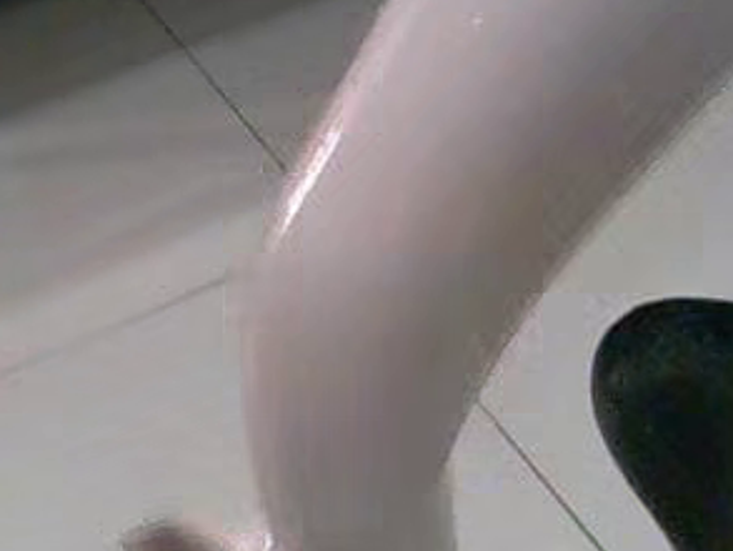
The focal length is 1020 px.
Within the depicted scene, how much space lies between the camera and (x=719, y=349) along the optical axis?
0.089m

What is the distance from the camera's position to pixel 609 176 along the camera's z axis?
0.271 ft

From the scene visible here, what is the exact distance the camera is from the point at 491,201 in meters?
0.079

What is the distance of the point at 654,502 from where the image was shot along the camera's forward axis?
0.328 feet

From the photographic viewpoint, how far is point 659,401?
0.093 m
